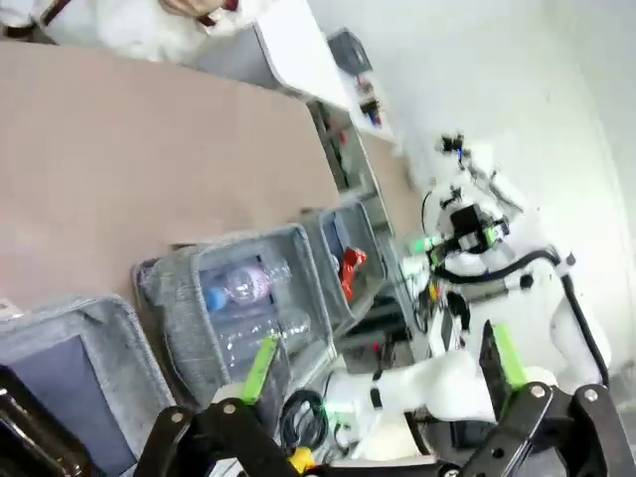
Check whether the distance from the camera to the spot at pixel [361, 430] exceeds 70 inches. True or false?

false

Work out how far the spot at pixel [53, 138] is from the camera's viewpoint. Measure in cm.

33.6 centimetres

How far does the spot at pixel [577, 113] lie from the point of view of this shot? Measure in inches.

95.7 inches

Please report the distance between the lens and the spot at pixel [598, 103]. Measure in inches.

91.1 inches

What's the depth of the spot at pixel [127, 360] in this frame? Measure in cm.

33.1 centimetres

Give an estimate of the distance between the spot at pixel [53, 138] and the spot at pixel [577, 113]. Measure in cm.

348.4 centimetres

